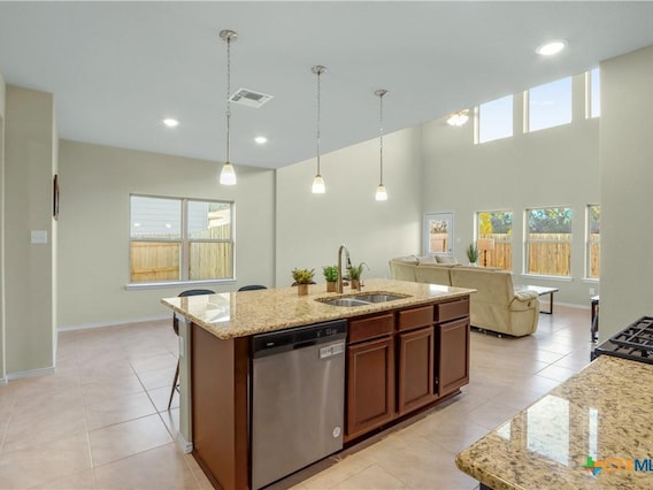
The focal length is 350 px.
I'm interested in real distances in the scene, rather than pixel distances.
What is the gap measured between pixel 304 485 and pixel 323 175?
21.1ft

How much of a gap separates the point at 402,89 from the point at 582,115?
18.5 feet

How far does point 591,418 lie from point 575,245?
24.9 ft

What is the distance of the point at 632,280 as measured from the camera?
2.79 meters

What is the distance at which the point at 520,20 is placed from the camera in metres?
2.29

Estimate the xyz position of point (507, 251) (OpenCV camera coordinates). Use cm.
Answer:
(406, 14, 815)

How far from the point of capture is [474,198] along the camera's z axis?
28.3 ft

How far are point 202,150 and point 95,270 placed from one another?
93.5 inches

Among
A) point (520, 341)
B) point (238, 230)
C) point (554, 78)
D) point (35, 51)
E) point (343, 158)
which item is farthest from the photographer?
point (343, 158)

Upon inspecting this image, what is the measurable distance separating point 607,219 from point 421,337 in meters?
1.81

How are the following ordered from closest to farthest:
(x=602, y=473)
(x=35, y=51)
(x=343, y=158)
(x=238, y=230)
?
(x=602, y=473) → (x=35, y=51) → (x=238, y=230) → (x=343, y=158)

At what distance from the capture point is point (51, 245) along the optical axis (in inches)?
131

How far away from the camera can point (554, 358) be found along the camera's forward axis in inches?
156

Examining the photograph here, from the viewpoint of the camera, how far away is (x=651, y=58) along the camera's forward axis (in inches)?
105

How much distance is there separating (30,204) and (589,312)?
8.29m

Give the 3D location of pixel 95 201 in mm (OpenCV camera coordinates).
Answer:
(-3351, -626, 5009)

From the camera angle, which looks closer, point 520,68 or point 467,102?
point 520,68

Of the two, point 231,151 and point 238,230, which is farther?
point 238,230

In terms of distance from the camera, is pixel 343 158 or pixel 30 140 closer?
pixel 30 140

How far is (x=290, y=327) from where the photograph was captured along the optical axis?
185 centimetres

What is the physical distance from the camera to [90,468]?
2014mm

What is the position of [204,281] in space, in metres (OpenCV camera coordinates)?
(-2.13, 0.63, 6.06)

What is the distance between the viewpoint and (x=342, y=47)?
260cm
